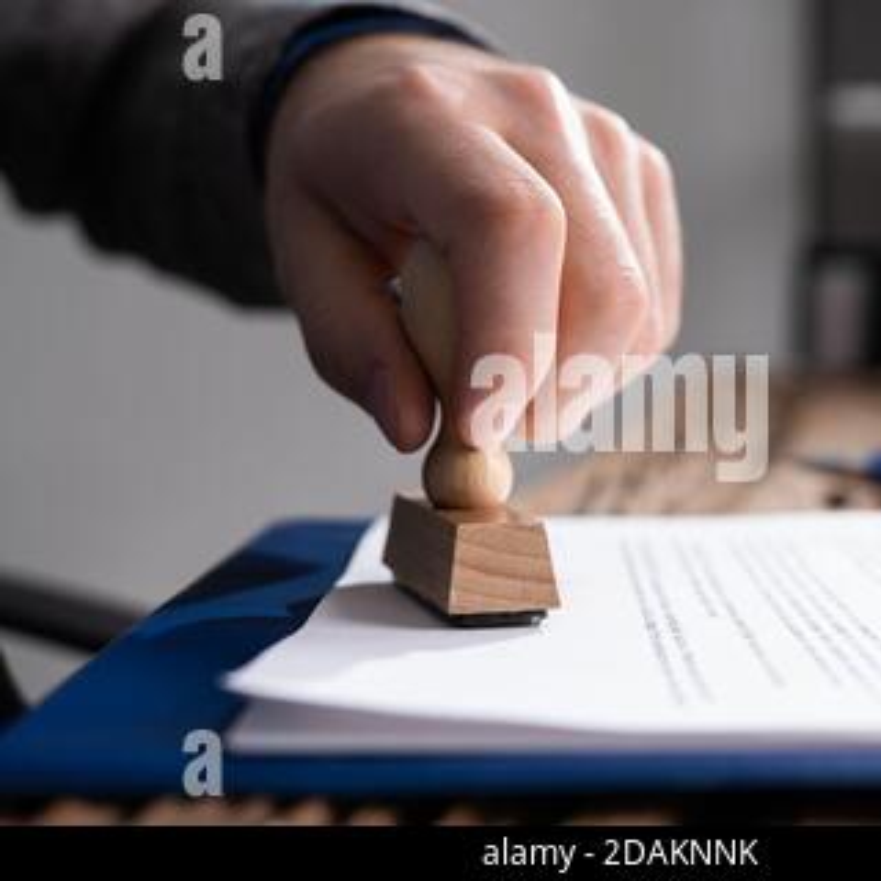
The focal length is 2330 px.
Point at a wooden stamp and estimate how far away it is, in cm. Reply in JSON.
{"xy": [461, 494], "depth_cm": 52.4}
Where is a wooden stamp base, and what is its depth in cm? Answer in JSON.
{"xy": [472, 563], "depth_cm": 49.8}
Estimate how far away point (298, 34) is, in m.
0.685
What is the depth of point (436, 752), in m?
0.421
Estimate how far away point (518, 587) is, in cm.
50.1
